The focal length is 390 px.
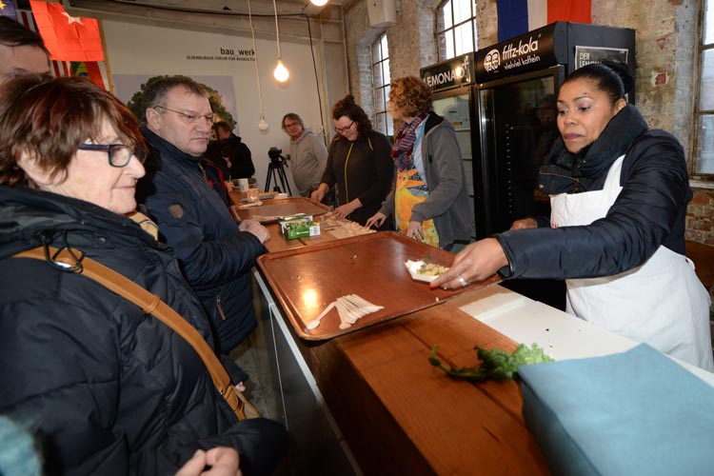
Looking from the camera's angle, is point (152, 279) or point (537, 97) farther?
point (537, 97)

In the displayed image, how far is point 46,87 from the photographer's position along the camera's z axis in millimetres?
892

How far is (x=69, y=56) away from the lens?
705cm

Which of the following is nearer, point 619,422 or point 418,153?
point 619,422

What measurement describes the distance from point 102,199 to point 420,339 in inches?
36.8

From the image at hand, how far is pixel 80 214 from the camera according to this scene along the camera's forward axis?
33.8 inches

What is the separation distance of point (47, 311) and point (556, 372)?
943 millimetres

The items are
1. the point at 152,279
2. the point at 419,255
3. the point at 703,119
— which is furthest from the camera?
the point at 703,119

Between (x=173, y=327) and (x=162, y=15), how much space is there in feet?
27.2

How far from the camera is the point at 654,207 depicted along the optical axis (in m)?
1.06

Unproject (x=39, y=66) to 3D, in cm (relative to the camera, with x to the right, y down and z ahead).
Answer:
(-150, -81, 183)

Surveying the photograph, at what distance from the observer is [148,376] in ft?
2.93

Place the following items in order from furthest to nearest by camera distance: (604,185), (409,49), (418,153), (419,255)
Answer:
1. (409,49)
2. (418,153)
3. (419,255)
4. (604,185)

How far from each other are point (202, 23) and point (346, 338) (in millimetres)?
8417

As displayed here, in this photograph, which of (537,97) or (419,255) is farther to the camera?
(537,97)

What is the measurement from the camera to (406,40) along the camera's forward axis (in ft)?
22.6

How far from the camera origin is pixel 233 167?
6926mm

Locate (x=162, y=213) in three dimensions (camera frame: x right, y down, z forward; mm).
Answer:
(-821, -102, 1632)

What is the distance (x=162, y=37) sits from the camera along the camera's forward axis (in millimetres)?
7699

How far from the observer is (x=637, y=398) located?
63 centimetres

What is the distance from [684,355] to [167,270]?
5.94 feet

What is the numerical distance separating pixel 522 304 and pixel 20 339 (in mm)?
1360

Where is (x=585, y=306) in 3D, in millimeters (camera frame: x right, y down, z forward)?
(910, 272, 1543)
